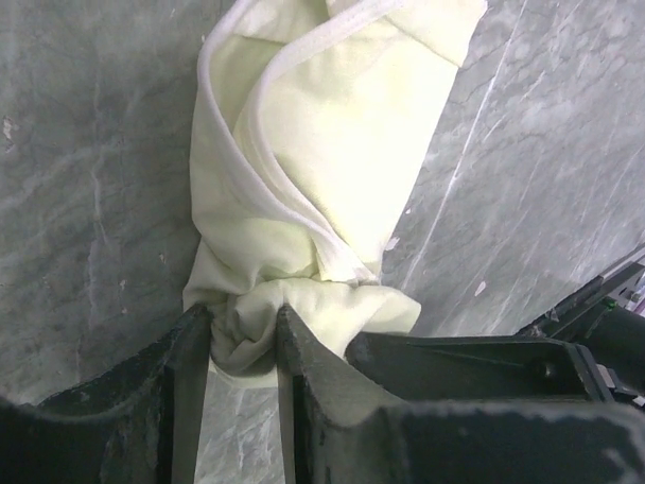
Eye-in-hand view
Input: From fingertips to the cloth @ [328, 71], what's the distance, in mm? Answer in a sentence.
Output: The cloth @ [328, 71] sits 78 mm from the gripper's fingertips.
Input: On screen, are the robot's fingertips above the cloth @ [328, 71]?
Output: No.
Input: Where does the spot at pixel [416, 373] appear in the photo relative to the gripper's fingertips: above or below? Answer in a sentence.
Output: The spot at pixel [416, 373] appears below the gripper's fingertips in the photo.
